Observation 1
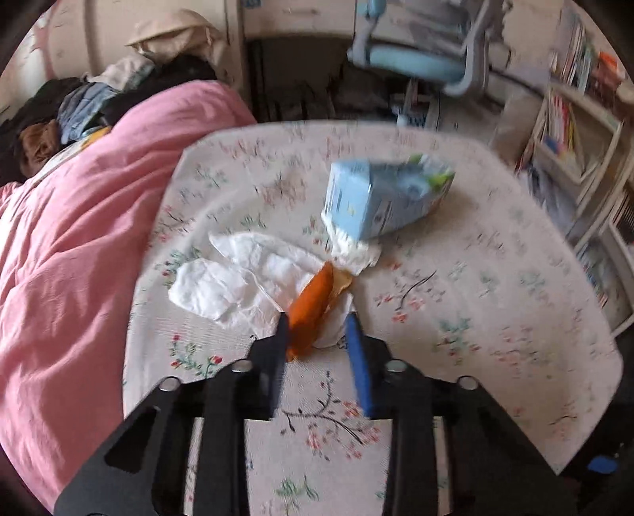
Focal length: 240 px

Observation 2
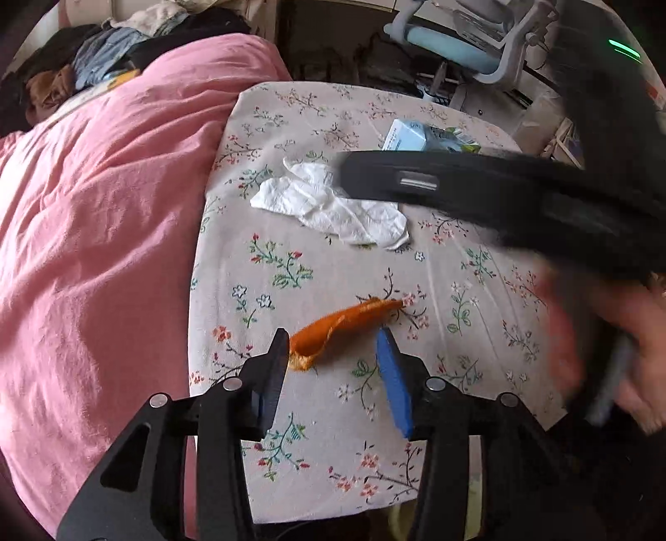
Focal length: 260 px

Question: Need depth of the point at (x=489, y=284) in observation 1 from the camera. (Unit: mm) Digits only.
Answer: 177

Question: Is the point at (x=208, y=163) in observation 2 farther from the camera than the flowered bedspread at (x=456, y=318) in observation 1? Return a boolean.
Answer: true

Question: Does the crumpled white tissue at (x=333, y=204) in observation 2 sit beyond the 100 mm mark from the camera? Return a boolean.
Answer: true

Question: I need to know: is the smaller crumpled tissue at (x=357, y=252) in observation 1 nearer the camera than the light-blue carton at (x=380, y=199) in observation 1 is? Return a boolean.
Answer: false

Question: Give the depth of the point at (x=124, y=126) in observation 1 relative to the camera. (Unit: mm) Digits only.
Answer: 290

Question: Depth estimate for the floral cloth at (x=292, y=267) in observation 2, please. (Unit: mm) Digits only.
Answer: 178

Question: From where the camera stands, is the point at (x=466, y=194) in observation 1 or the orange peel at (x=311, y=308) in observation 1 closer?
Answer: orange peel at (x=311, y=308) in observation 1

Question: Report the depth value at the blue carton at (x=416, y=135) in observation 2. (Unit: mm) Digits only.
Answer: 191

